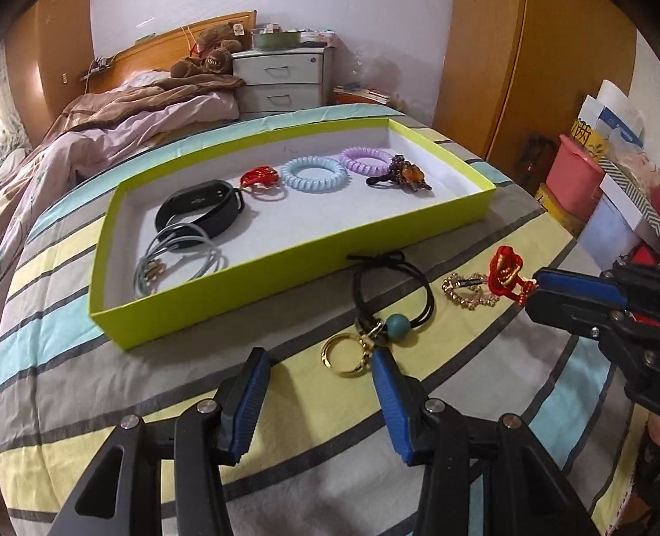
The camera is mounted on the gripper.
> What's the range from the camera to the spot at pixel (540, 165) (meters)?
That's 0.689 m.
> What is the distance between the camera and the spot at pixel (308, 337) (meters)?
I'd say 0.131 m.
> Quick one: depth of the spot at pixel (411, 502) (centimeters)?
7.8 cm from the camera.
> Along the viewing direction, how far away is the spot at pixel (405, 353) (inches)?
Estimated at 5.0 in.
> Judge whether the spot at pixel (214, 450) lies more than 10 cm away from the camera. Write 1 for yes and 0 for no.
0
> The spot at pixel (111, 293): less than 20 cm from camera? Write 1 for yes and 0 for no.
1
